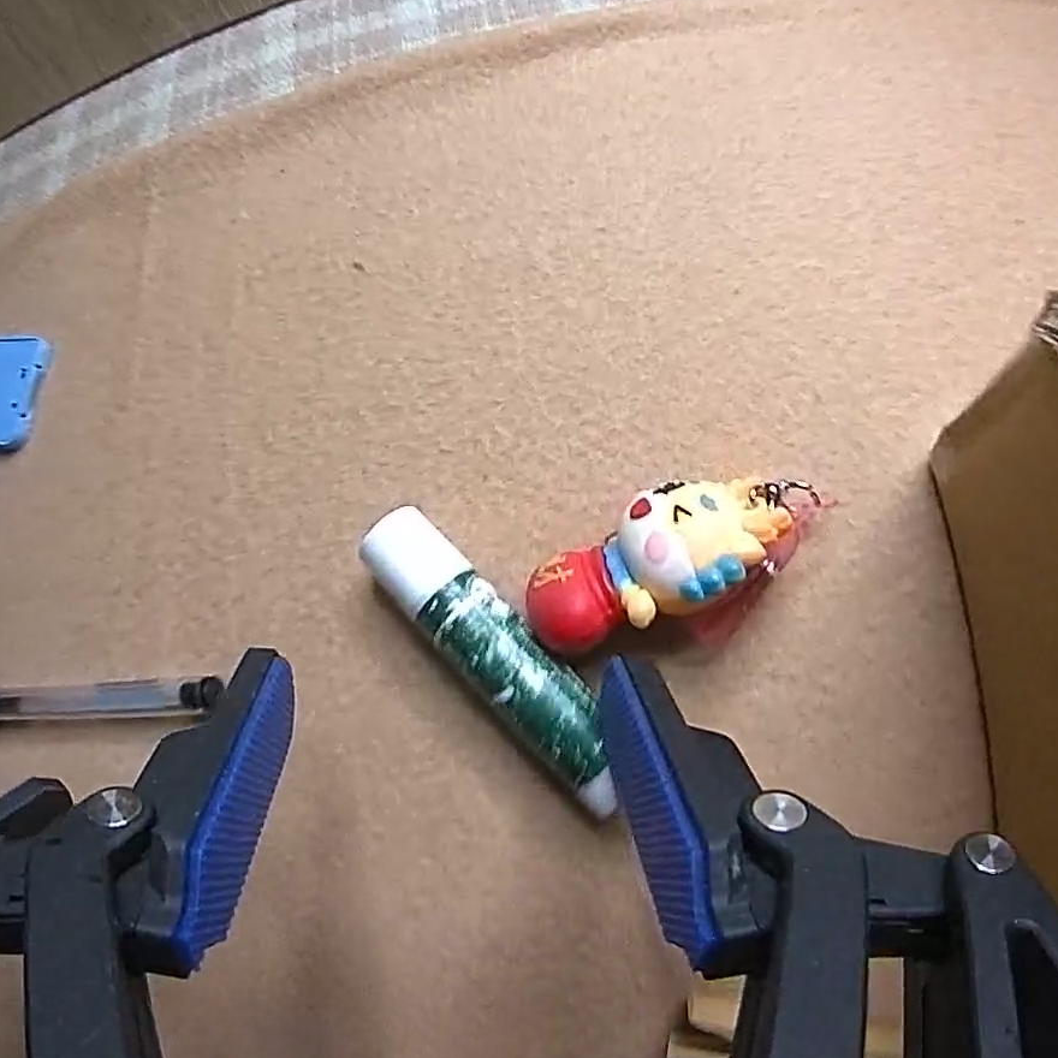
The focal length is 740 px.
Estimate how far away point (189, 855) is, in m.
0.068
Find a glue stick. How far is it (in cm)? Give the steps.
Position in the image: (416, 565)
Edge pixels: (474, 688), (531, 634)
Apparent span = √((531 − 474)² + (688 − 634)²) = 79 px
Physical span ≈ 1.5 cm
Distance from the camera = focal length × physical span / apparent span = 740 × 1.5 / 79 = 14.1 cm
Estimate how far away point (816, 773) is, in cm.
12.5
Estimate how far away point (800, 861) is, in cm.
6.5
